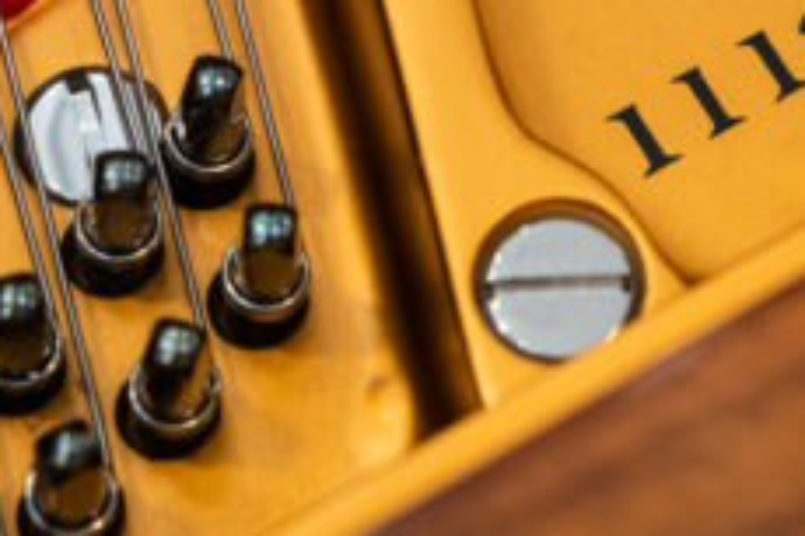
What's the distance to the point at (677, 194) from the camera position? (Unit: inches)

About 16.6 in.

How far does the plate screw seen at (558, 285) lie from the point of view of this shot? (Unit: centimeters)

About 39.0 cm.

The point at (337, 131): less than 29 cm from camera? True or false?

False.

